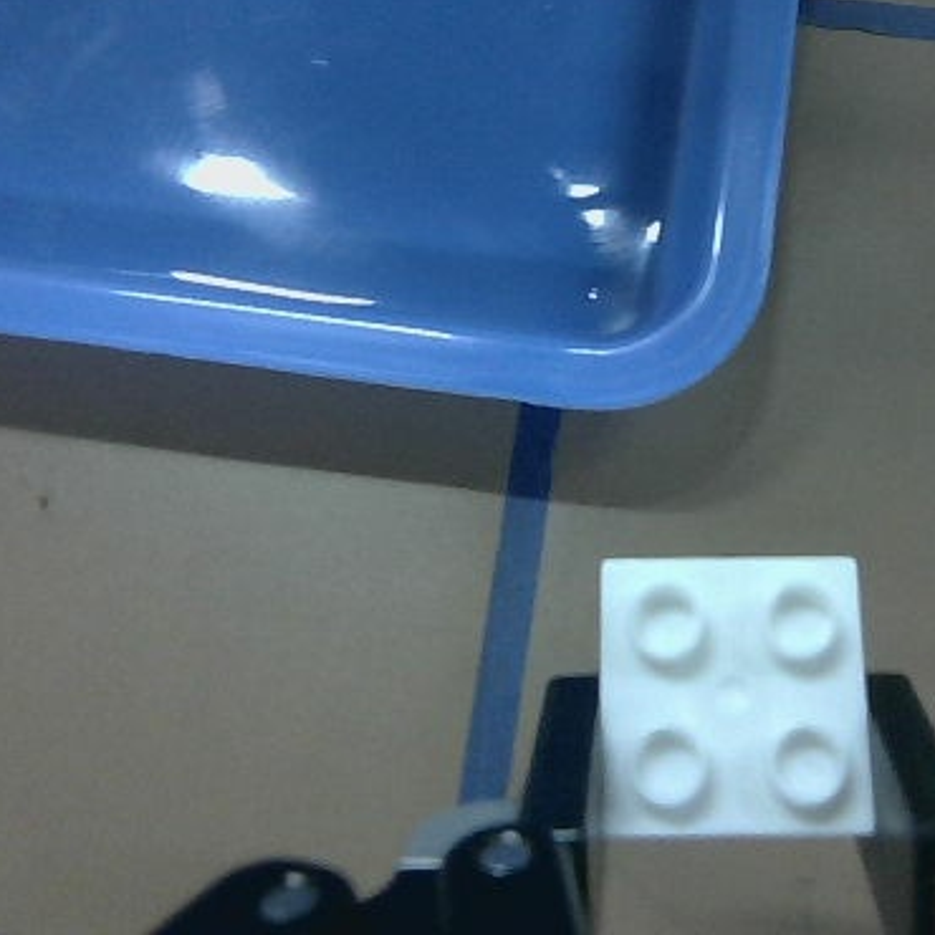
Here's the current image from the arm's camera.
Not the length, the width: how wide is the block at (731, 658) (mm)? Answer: I'd say 31 millimetres.
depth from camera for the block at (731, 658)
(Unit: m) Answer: Depth: 0.140 metres.
